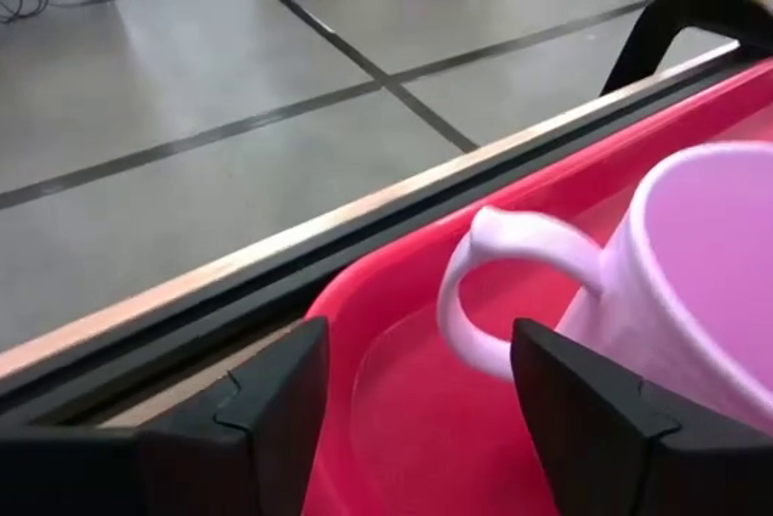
Pointing the TCP at the red tray located at 425,453 means moving it in the image down.
To be level with the red tray located at 425,453, the gripper must still advance 25 millimeters.
The remaining forward travel before the fingers are even with the mug located at 705,306 is 23 millimeters.
With the gripper as reference, the mug located at 705,306 sits to the right.
